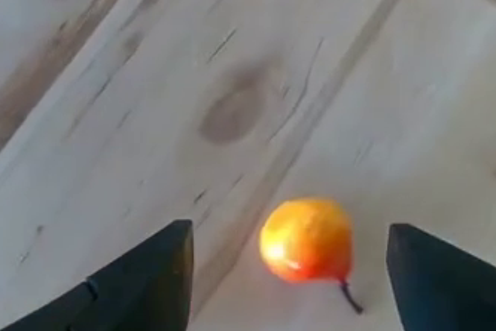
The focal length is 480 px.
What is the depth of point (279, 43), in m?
0.198
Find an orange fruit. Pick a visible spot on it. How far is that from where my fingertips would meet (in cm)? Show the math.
Where the fingertips would meet: pixel (289, 248), depth ≈ 11.0 cm
Orange fruit: pixel (307, 239), depth ≈ 16.4 cm
Forward = object depth - fingertip depth = 16.4 - 11.0 = 5.4 cm
Right of the fingertips ≈ 1.1 cm
Down from the fingertips ≈ 0.6 cm
Straight-line distance = √(forward² + right² + down²) = √(5.4² + 1.1² + 0.6²) = 5.5 cm
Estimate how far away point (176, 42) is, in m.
0.196
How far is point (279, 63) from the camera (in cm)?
19.7
